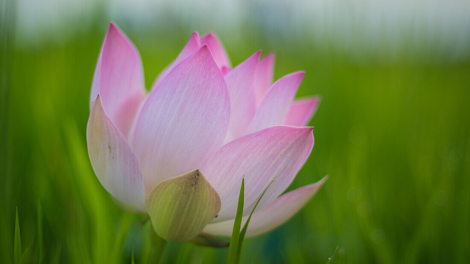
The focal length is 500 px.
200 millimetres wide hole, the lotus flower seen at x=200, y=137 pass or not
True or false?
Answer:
True
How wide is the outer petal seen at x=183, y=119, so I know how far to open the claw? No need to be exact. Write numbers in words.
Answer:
Fifty-five millimetres
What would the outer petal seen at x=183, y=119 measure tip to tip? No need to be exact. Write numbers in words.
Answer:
Ninety-six millimetres
